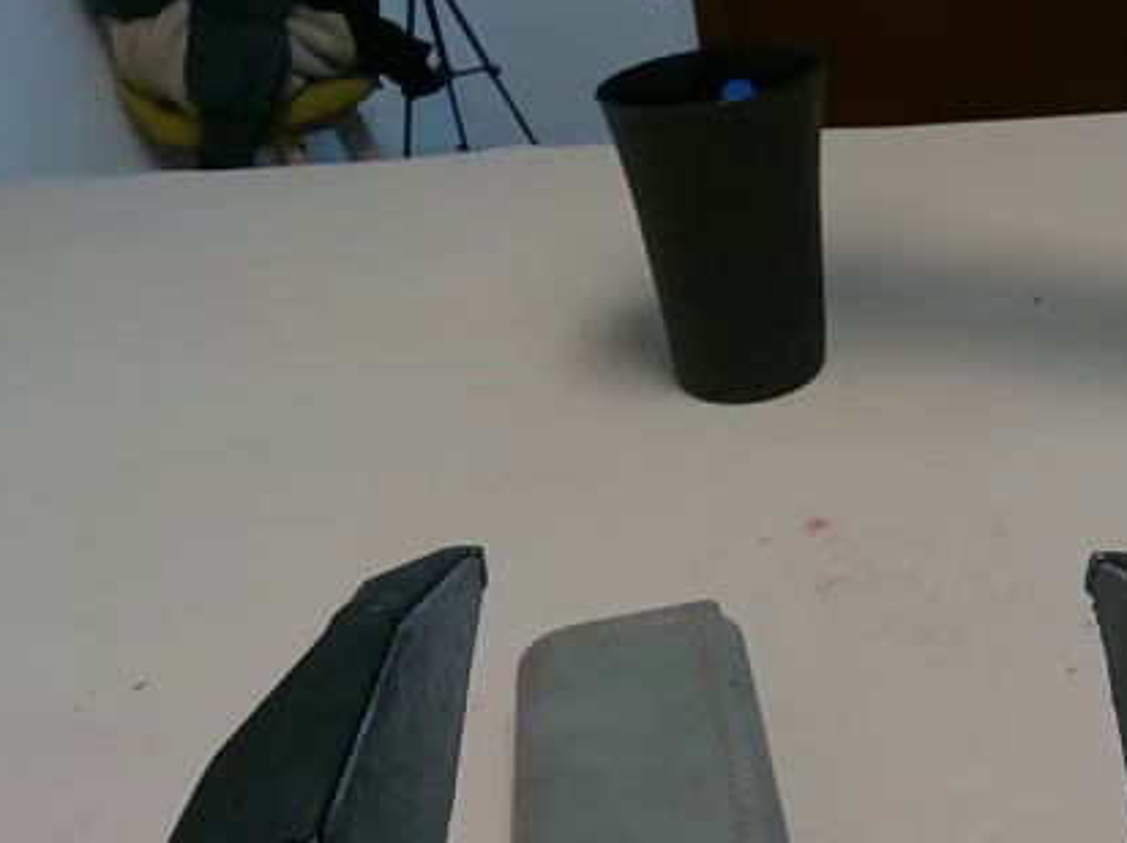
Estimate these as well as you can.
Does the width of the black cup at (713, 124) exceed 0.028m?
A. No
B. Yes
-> B. Yes
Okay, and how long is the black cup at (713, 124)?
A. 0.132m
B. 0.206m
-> A. 0.132m
